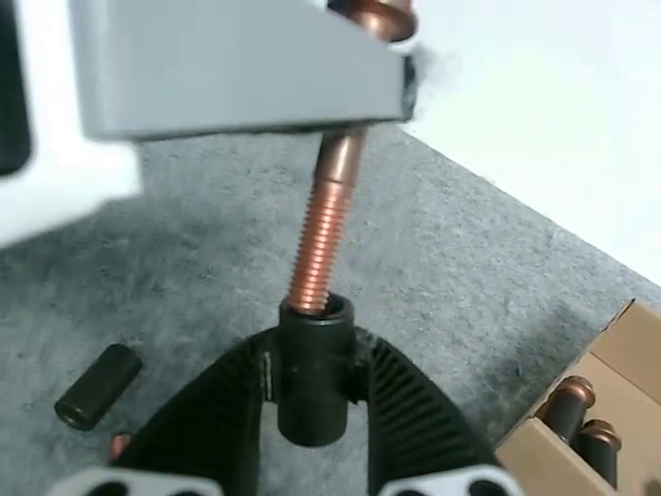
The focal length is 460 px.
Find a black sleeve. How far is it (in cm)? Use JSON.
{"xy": [312, 386], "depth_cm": 11.8}
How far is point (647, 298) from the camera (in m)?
0.388
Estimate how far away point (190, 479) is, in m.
0.073
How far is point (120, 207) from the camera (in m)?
0.294
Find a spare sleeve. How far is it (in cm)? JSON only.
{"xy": [97, 384], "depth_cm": 19.1}
